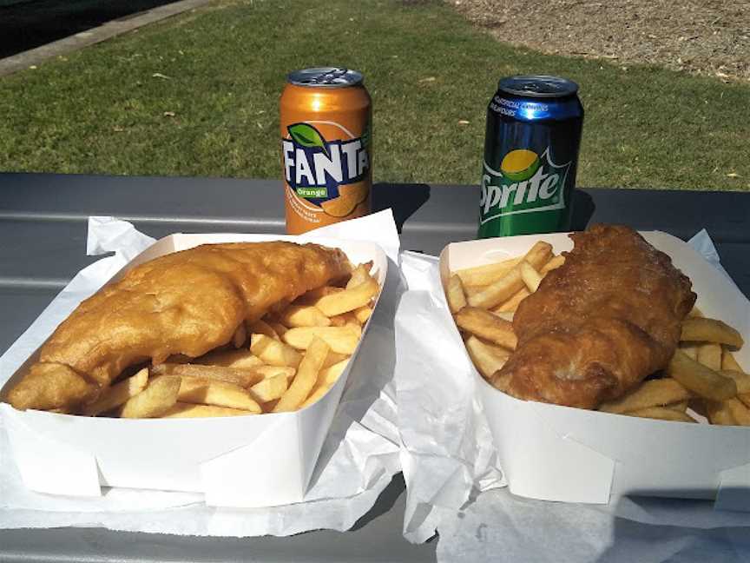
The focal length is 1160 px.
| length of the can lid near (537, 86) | 0.05 m. |
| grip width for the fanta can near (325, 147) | 0.06 m. |
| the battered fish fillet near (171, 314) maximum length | 0.21 m. |
